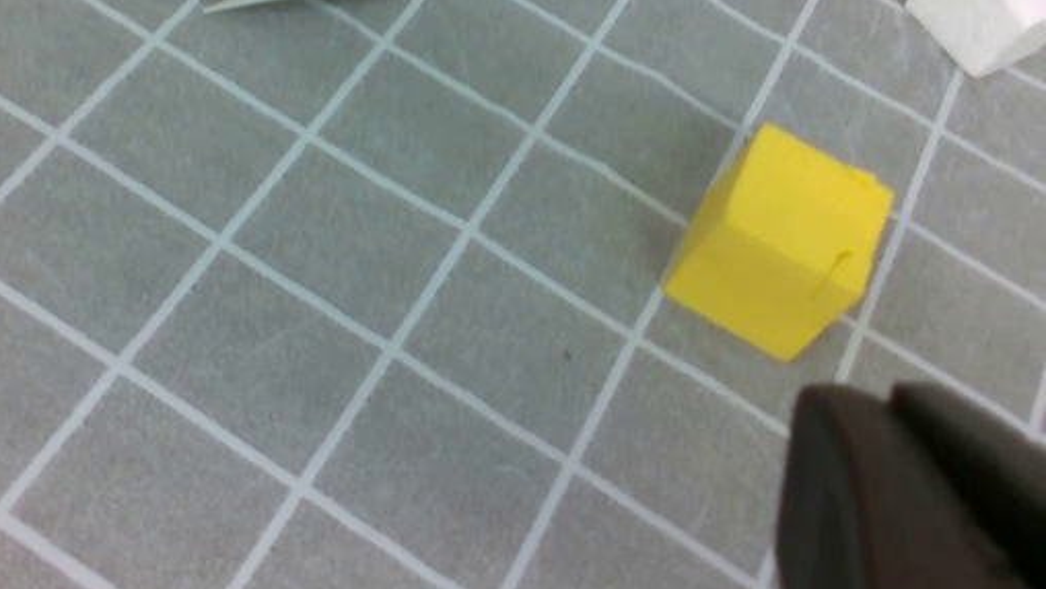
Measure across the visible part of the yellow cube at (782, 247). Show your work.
Actual size ≈ 5.0 cm
Endpoints: (737, 337), (829, 154)
Apparent size = √((829 - 737)² + (337 - 154)²) = 205 px
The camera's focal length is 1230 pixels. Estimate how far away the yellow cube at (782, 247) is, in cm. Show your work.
Depth = focal length · actual size / apparent size = 1230 · 5.0 / 205 = 30.0 cm
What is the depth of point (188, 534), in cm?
25.8
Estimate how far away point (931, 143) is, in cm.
35.9
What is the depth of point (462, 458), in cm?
27.8
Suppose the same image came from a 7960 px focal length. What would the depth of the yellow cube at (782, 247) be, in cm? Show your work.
Depth = focal length · actual size / apparent size = 7960 · 5.0 / 205 = 194.1 cm
